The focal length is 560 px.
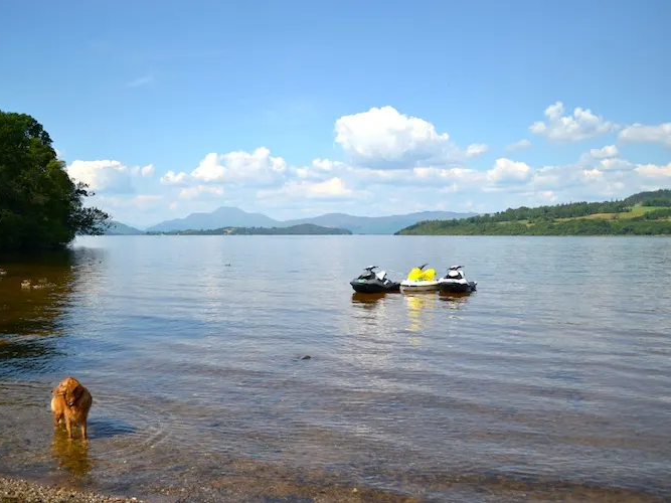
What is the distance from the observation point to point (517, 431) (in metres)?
11.6

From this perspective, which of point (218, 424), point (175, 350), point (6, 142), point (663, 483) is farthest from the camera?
point (6, 142)

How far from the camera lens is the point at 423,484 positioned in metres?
8.85

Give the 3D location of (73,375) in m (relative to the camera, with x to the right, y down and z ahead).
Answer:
(-7.12, 3.39, 15.23)

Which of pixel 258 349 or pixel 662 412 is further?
pixel 258 349

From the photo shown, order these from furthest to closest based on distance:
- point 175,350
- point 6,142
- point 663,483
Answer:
point 6,142, point 175,350, point 663,483

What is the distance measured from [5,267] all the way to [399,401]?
50566 mm

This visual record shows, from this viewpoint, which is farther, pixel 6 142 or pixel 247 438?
pixel 6 142

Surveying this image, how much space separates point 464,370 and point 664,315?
1775cm

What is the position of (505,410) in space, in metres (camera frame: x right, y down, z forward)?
(3.86, 3.63, 12.92)

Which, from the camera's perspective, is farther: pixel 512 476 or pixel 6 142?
pixel 6 142

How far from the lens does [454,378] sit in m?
16.0

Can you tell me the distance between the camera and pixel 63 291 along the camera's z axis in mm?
35991

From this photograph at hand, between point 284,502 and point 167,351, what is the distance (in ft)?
38.9

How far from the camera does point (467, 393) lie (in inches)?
563

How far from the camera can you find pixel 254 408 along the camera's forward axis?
12.6 m

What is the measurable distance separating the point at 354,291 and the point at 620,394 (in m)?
27.7

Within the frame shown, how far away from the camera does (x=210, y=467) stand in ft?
30.3

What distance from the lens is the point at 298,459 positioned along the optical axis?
973 cm

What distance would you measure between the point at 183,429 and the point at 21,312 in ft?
62.4

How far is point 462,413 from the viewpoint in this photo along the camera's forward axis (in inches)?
496

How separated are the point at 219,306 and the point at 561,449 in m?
23.7

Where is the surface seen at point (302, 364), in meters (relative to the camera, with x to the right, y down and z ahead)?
(-1.02, 3.47, 17.29)
